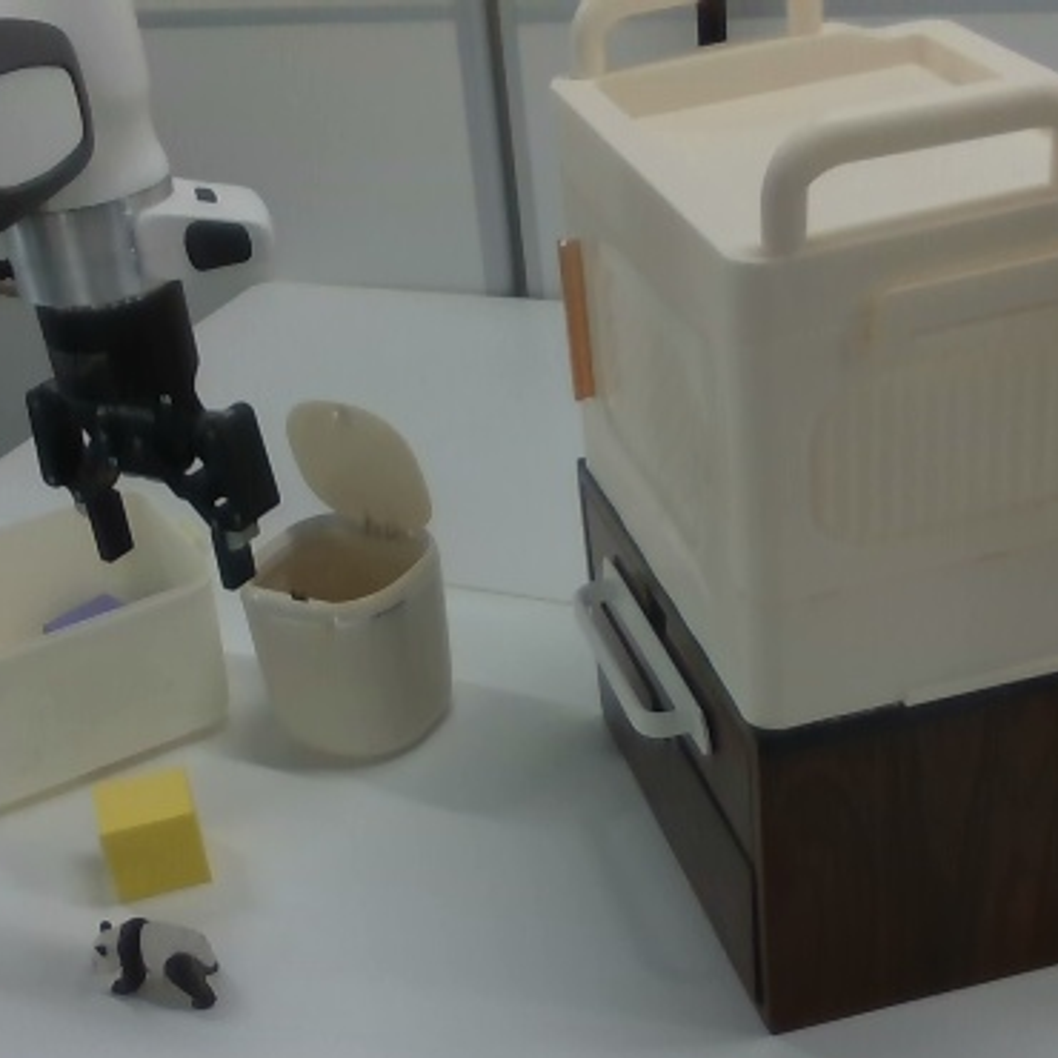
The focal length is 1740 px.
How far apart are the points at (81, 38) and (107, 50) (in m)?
0.015
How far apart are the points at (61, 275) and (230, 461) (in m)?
0.121
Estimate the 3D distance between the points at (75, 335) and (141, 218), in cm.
6.9
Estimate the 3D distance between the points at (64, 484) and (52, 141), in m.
0.248
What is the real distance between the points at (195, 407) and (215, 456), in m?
0.034
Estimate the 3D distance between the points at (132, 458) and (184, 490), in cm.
4.1
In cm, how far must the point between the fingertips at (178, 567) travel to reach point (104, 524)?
5.0
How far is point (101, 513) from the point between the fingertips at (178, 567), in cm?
5.3
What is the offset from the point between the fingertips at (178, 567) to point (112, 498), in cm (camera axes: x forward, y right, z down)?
0.8, -3.8, -3.9
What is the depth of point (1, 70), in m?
0.731
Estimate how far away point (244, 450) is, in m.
0.894
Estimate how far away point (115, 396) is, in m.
0.874
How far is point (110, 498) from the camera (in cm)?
97.5
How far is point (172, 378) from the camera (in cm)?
88.2
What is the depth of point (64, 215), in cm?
81.8
